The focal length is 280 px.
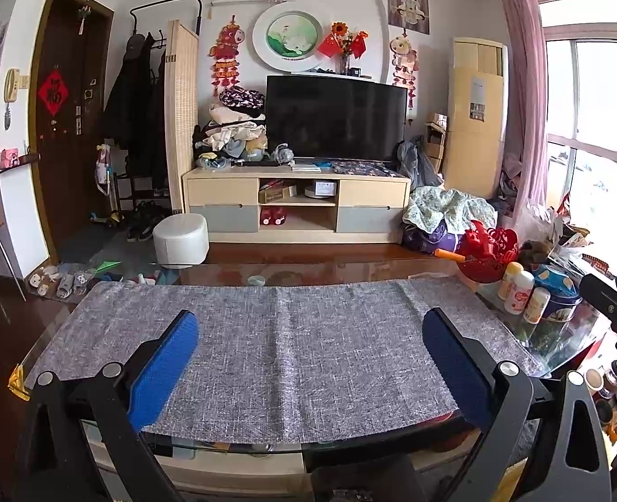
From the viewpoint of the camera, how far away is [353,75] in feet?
5.985

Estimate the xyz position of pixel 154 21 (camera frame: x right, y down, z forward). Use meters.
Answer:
(-1.298, -1.862, 1.401)

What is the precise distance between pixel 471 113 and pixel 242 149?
1.719 meters

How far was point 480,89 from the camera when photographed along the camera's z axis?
148.6cm

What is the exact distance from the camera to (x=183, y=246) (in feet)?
4.311

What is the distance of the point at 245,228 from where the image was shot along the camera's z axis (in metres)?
1.753

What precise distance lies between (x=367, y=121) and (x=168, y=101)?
141.9 cm

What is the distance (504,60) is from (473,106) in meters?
0.494

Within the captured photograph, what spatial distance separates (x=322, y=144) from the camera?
1933 mm

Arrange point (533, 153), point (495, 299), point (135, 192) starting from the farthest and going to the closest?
point (135, 192) > point (533, 153) > point (495, 299)

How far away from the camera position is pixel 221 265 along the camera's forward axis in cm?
150.3

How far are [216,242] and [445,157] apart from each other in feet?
5.923

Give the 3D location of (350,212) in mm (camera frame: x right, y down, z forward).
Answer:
(273, -249, 1753)

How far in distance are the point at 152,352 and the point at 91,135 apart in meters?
2.645

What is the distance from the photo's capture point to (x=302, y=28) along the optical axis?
1.642 metres

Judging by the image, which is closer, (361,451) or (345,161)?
(361,451)

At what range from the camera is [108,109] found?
5.093ft

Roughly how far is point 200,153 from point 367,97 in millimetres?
1305

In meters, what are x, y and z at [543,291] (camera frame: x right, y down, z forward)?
(0.566, 0.109, 0.482)

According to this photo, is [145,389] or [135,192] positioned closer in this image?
[145,389]

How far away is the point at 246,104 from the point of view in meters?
1.694

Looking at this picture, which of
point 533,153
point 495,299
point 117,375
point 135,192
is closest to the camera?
point 117,375

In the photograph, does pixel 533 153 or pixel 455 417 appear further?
pixel 533 153
